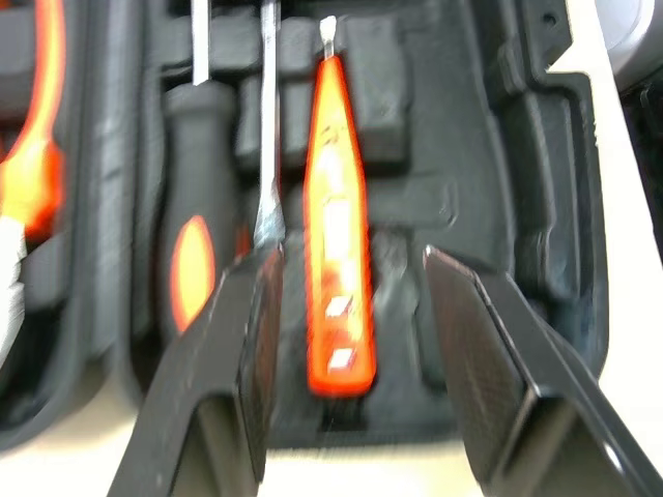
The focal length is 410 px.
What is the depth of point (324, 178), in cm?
14.0
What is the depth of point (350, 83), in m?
0.146
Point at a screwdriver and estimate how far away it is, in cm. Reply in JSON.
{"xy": [342, 349], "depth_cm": 12.6}
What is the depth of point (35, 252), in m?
0.122
